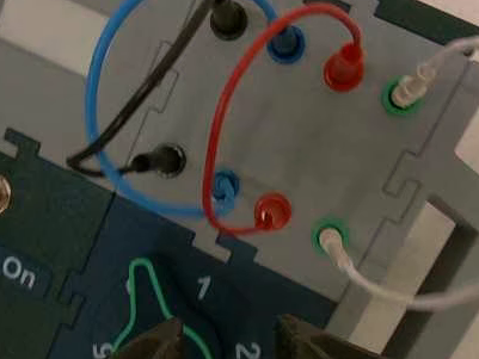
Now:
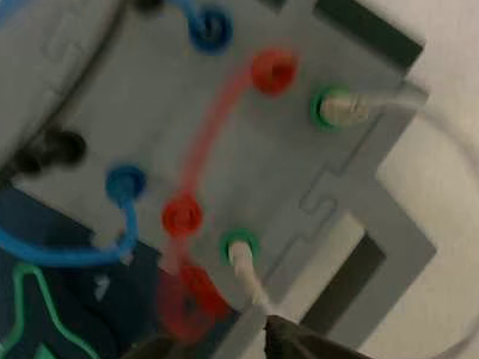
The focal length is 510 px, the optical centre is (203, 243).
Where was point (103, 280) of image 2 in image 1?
[205, 279]
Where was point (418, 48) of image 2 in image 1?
[478, 31]
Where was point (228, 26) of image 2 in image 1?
[302, 38]
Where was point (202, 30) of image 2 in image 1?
[279, 45]
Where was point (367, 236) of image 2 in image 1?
[457, 222]
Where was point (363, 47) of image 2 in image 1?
[425, 38]
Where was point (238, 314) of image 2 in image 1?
[335, 303]
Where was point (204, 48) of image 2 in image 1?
[282, 59]
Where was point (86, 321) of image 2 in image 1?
[191, 315]
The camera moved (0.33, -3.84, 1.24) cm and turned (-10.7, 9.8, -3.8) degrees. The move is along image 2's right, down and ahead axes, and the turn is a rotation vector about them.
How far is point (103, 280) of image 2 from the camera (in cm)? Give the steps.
In image 1: (205, 279)
Lens distortion: small
Without the rotation = (205, 279) rotated by (10.7, -9.8, 3.8) degrees = (117, 180)
Disparity in y = 180 - 280 = -100 px
Pixels from centre = 180 - 243 = -63 px
Depth = (focal length * move down - pixels from centre * move ahead) / disparity = (510 * (-3.84) - (-63) * 1.24) / (-100) = (-1958.4 - (-78.12)) / (-100) = -1880.28 / (-100) = 18.8 cm
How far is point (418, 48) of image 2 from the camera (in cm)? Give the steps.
In image 1: (478, 31)
Lens distortion: small
Without the rotation = (478, 31) rotated by (10.7, -9.8, 3.8) degrees = (410, -52)
Disparity in y = -52 - 48 = -100 px
Pixels from centre = -52 - 243 = -295 px
Depth = (focal length * move down - pixels from centre * move ahead) / disparity = (510 * (-3.84) - (-295) * 1.24) / (-100) = (-1958.4 - (-365.8)) / (-100) = -1592.6 / (-100) = 15.9 cm
